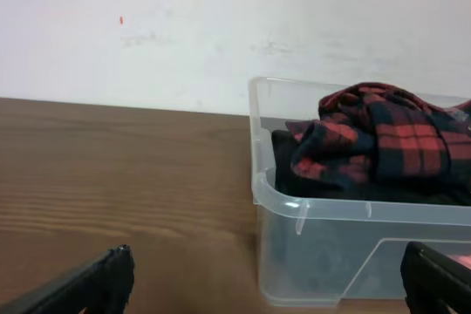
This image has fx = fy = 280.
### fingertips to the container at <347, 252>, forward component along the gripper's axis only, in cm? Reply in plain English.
Depth-wise, along the approach, the container at <347, 252> lies in front of the fingers by 9.3 cm.

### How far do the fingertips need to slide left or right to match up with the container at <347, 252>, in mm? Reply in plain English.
Lining my fingers up with the container at <347, 252> takes a sideways move of 67 mm right.

